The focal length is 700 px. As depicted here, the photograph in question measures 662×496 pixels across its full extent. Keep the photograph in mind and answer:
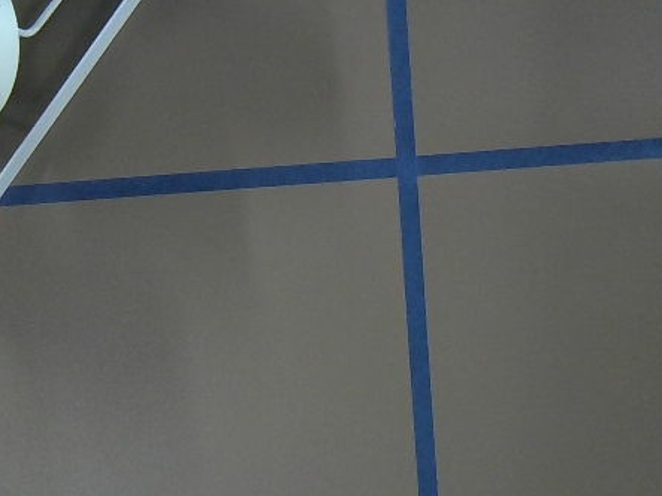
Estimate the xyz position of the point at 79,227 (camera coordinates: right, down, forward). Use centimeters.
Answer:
(-12.8, -1.0, 35.4)

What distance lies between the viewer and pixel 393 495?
362 mm

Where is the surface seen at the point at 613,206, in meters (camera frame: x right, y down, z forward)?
(0.141, -0.021, 0.349)

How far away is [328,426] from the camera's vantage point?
14.17 inches

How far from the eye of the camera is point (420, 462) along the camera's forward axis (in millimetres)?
361

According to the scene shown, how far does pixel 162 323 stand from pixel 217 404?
0.166 ft

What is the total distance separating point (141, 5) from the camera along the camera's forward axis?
345 millimetres

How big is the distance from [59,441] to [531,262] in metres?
0.261

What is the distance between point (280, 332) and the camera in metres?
0.357

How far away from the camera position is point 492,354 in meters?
0.356

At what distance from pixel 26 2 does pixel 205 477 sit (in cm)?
25.8

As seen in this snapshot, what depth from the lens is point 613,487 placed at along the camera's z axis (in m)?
0.360

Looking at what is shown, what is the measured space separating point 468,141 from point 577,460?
0.173 metres

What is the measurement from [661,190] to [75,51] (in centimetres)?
30.1

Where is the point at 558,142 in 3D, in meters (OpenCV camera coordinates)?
(0.113, -0.053, 0.348)

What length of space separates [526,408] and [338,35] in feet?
0.695

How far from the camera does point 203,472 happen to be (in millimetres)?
363

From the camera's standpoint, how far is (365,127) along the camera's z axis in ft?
1.143
